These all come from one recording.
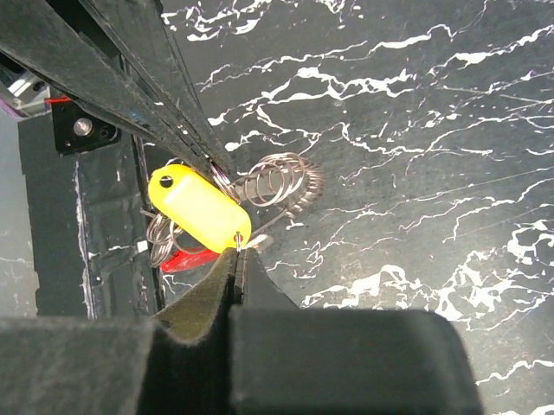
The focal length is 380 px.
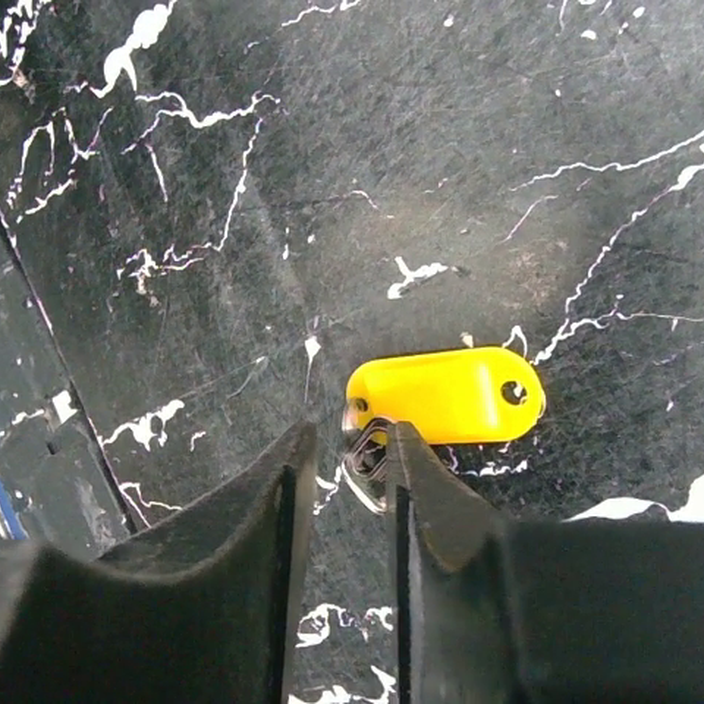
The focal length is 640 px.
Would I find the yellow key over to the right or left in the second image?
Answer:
right
